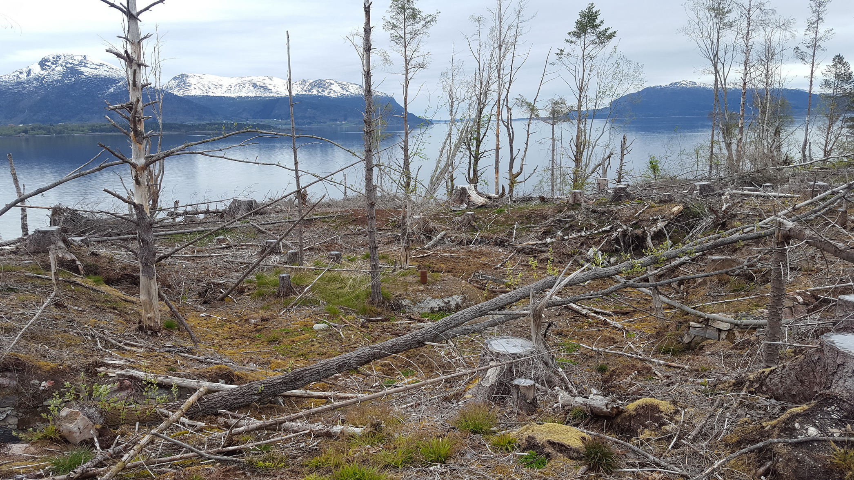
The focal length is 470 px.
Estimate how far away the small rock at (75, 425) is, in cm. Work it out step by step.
Edges: (56, 424), (93, 424)
Actual span ≈ 26.5 cm
Span in pixels = 93 - 56 = 37 px
Distance from the camera = focal length * actual span / span in pixels = 470 * 26.5 / 37 = 336.6 cm
